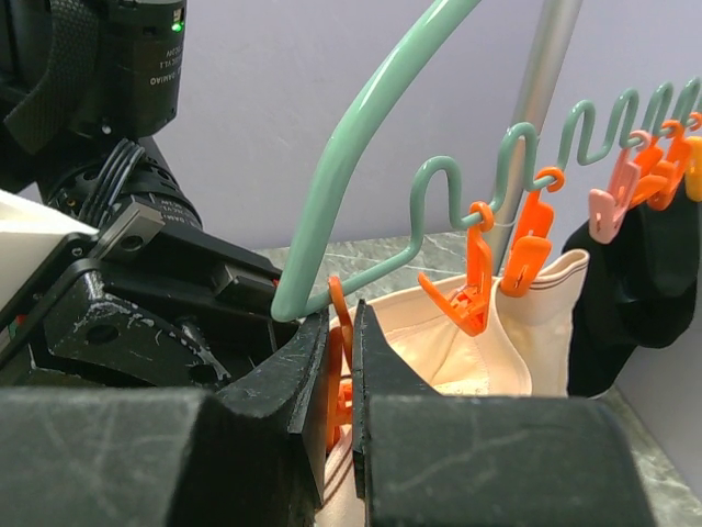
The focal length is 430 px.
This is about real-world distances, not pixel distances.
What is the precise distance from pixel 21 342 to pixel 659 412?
54.4cm

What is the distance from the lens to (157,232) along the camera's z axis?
12.9 cm

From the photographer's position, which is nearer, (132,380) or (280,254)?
(132,380)

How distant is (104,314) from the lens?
114mm

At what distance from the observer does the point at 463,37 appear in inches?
22.68

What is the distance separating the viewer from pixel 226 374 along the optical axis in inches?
5.54

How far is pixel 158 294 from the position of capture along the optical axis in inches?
5.10

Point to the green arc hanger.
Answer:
(362, 122)

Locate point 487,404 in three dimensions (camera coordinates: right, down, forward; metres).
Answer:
(0.010, 0.011, 0.033)

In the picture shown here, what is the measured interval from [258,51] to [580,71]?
1.333 ft

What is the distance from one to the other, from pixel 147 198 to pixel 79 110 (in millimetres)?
41

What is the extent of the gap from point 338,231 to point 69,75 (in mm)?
574

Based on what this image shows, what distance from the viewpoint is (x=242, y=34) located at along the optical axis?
1.726ft

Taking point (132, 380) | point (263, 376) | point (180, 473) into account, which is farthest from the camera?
point (132, 380)

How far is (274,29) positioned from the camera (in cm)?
52.9

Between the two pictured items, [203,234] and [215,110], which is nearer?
[203,234]

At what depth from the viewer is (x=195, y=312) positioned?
14.4 cm

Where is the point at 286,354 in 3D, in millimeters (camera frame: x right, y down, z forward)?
(-17, 21, 98)
